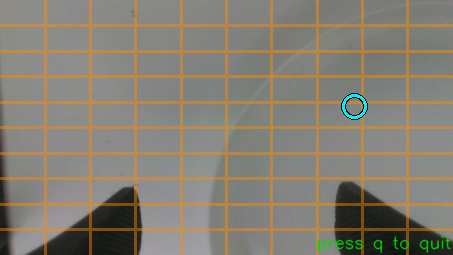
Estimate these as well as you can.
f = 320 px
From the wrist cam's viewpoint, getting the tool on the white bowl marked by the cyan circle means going up.
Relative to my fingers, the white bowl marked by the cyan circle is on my right.
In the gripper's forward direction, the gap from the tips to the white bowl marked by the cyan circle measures 0.046 metres.
